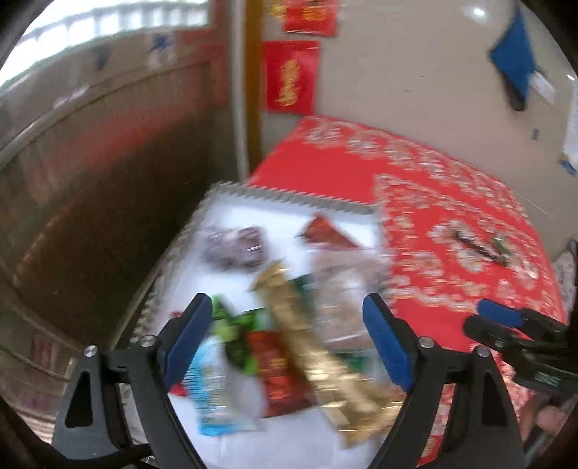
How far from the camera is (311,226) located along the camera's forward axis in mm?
264

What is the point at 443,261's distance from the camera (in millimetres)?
272

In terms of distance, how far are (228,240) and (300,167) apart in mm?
240

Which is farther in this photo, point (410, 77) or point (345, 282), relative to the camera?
point (410, 77)

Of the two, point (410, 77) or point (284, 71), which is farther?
point (284, 71)

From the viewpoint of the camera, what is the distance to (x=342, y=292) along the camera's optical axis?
179 millimetres

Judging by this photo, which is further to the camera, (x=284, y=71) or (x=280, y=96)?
(x=280, y=96)

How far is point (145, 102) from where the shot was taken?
296 millimetres

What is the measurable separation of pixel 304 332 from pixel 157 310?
144 millimetres

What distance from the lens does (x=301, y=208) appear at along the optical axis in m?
0.298

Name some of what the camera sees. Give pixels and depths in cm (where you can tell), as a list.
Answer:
- clear bag (343, 289)
- white basket (289, 198): 29.3 cm
- brown wooden panel (108, 180): 28.4 cm

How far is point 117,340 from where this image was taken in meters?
0.340

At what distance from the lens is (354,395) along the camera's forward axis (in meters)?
0.111

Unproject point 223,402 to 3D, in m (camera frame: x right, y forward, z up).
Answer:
(-0.050, 0.134, -0.129)

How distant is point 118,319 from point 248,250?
0.382 meters

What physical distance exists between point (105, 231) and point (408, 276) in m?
0.490

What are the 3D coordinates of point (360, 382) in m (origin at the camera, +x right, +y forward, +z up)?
(0.049, 0.117, -0.095)

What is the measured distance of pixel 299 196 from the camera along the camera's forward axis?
288 millimetres
